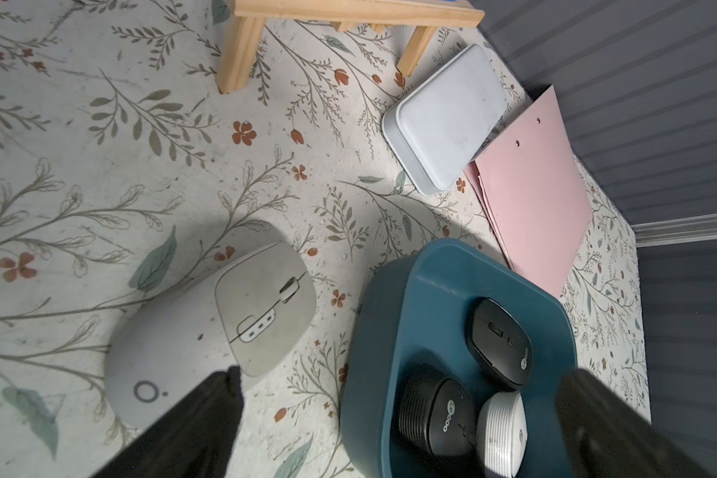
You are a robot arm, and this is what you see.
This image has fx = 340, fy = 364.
How far do the arm's fingertips sit from the black mouse @ (497,339)?
A) 81.3cm B) 46.7cm C) 26.8cm
C)
How far do the arm's fingertips sit from the teal storage box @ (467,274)?
A) 15.4cm B) 21.9cm
B)
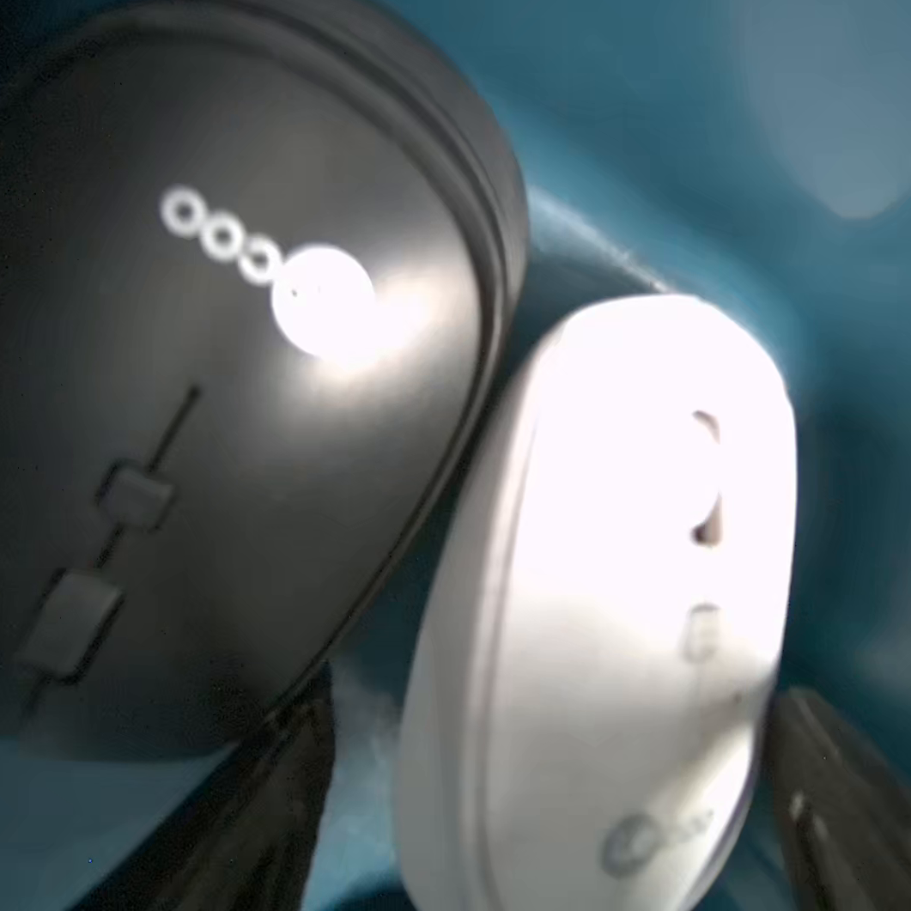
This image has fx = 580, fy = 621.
How far do the arm's fingertips sit from the white mouse @ (605,612)?
A) 9.4cm B) 5.5cm C) 16.0cm D) 3.2cm
D)
How far do the arm's fingertips sit from the black mouse @ (193,312)?
A) 7.7cm B) 12.3cm
A)
